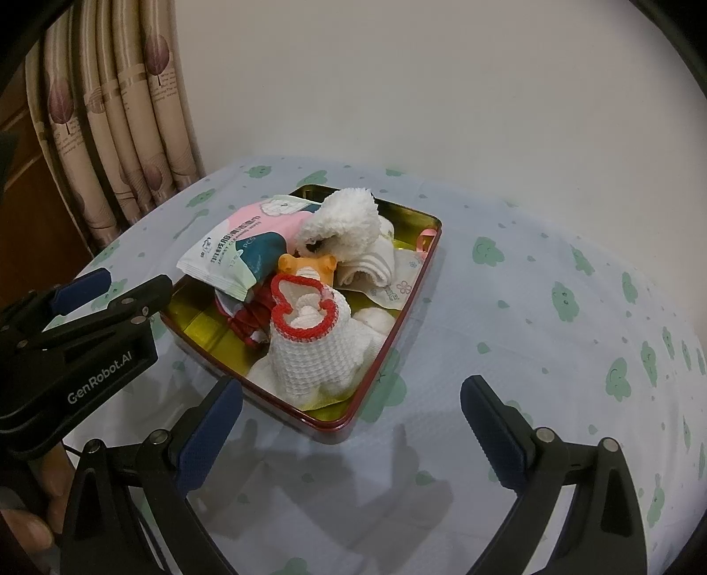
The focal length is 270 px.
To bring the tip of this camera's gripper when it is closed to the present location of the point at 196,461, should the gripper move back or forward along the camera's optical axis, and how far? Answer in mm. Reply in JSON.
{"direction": "back", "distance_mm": 71}

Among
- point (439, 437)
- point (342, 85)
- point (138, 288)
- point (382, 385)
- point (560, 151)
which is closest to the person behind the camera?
point (138, 288)

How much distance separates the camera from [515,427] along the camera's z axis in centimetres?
6.5

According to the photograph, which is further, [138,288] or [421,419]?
[421,419]

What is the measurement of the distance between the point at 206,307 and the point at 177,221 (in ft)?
0.762

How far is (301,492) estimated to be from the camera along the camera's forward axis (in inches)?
5.73

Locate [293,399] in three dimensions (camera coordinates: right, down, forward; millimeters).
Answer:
(-34, 58, 151)

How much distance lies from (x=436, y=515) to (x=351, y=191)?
0.233 m

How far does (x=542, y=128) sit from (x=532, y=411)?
38.4cm

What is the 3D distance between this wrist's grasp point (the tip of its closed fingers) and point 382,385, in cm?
8.1

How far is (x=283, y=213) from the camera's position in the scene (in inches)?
8.54

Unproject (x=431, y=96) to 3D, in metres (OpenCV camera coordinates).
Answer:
(0.124, -0.315, 0.324)

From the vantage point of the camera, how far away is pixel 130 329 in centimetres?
7.9

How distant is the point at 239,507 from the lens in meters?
0.134

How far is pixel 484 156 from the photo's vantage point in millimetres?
357

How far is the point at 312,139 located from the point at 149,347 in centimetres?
51.4

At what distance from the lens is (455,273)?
28.7cm

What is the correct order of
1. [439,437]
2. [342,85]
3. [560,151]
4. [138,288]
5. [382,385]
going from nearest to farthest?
[138,288]
[439,437]
[382,385]
[560,151]
[342,85]

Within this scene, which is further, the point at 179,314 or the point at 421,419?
the point at 179,314

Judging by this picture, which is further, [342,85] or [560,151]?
[342,85]

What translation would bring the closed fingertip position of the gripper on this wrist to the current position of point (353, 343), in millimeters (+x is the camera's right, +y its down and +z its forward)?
(0, -13, 22)

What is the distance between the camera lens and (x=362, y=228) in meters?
0.183

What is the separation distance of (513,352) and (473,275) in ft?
0.338

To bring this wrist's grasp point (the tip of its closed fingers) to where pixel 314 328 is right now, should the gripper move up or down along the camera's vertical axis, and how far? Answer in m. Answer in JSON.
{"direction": "up", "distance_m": 0.024}

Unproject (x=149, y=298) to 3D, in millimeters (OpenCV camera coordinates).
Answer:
(-108, -1, 117)

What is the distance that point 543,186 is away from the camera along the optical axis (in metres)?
0.335

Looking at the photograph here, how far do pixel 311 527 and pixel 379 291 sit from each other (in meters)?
0.192
